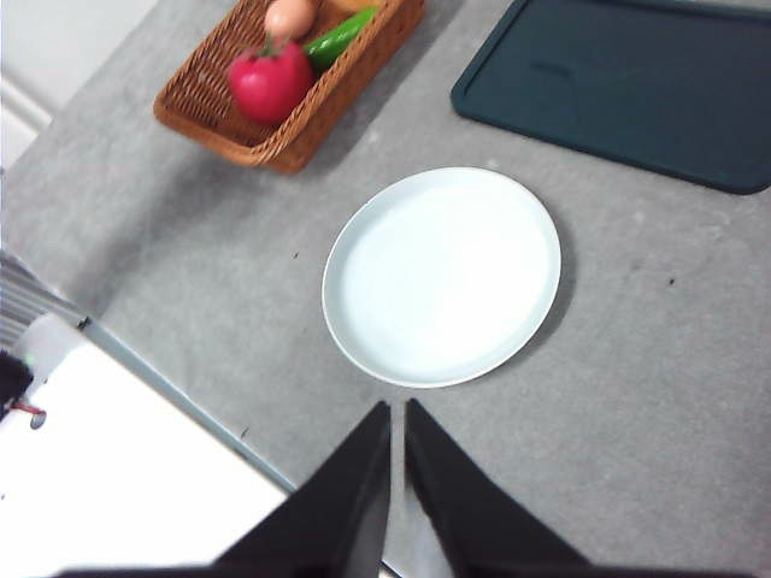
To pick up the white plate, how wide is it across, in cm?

18.6 centimeters

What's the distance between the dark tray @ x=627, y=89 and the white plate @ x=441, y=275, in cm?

21.1 centimeters

